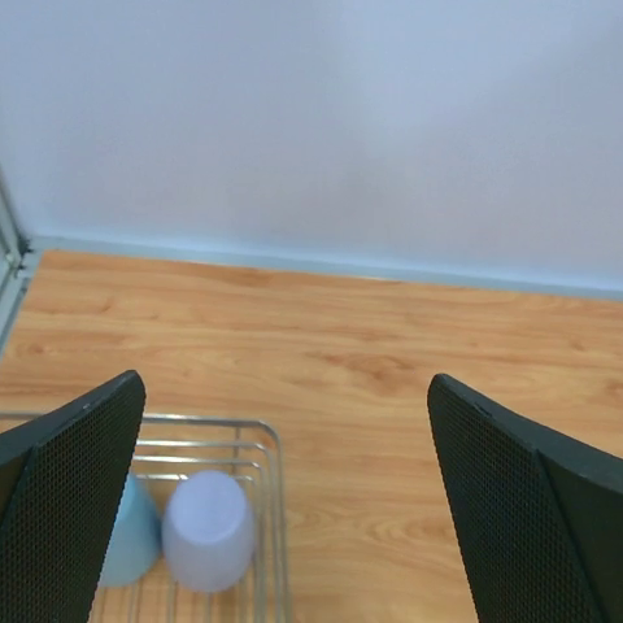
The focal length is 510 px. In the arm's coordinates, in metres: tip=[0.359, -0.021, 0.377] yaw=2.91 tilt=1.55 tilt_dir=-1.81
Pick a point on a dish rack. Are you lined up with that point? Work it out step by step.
Dish rack: pixel (178, 447)
Going straight down, the gripper lands at: (236, 607)
Offset right in the picture: about -0.067 m
Offset up in the picture: about 0.142 m
Picture right, in the arm's axes = (cos(yaw), sin(yaw)) = (cos(2.91), sin(2.91)) = (-0.973, 0.230)
Picture up, in the arm's axes = (-sin(yaw), cos(yaw)) = (-0.230, -0.973)
Move = offset right * picture right + offset up * picture up = -0.067 * (-0.973, 0.230) + 0.142 * (-0.230, -0.973) = (0.033, -0.154) m
Target = tip + move = (0.359, -0.021) + (0.033, -0.154) = (0.392, -0.175) m
Distance to move = sqrt(0.033^2 + (-0.154)^2) = 0.157 m
Lined up (within 0.02 m)? 0.157 >= 0.02, so no
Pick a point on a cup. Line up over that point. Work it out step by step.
Cup: pixel (209, 518)
Going straight down, the gripper lands at: (236, 607)
Offset right in the picture: about -0.025 m
Offset up in the picture: about 0.031 m
Picture right, in the arm's axes = (cos(yaw), sin(yaw)) = (cos(2.91), sin(2.91)) = (-0.973, 0.230)
Picture up, in the arm's axes = (-sin(yaw), cos(yaw)) = (-0.230, -0.973)
Move = offset right * picture right + offset up * picture up = -0.025 * (-0.973, 0.230) + 0.031 * (-0.230, -0.973) = (0.017, -0.036) m
Target = tip + move = (0.359, -0.021) + (0.017, -0.036) = (0.376, -0.057) m
Distance to move = sqrt(0.017^2 + (-0.036)^2) = 0.040 m
Already lined up (within 0.02 m)? 0.040 >= 0.02, so no
